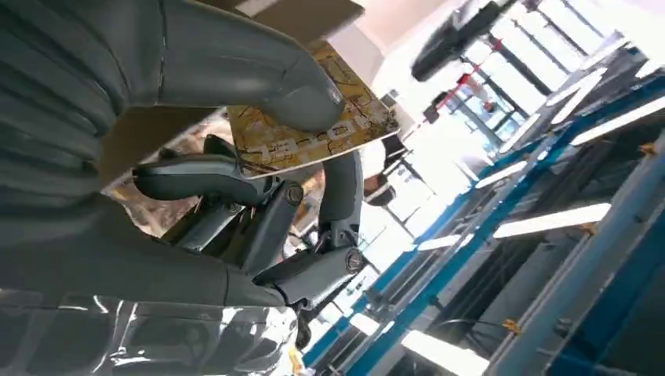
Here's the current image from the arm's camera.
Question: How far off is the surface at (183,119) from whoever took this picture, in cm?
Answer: 30.6 centimeters

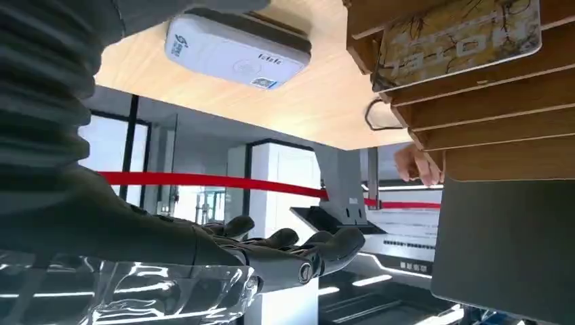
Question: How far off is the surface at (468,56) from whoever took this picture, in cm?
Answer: 10.6 centimeters

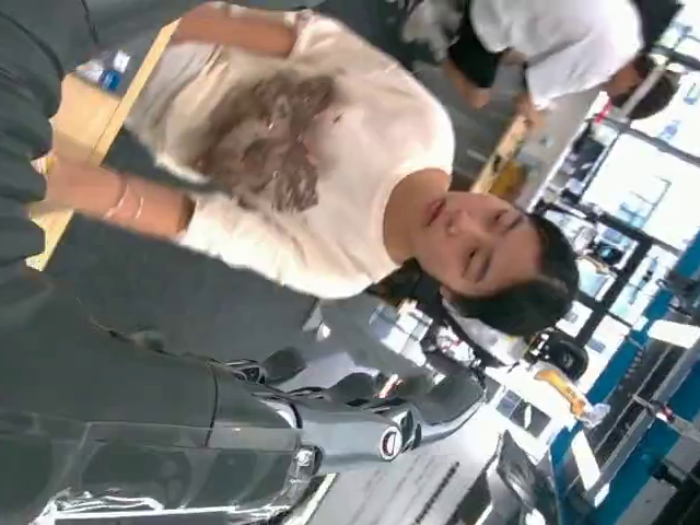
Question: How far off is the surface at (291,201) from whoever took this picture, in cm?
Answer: 75.9 centimeters

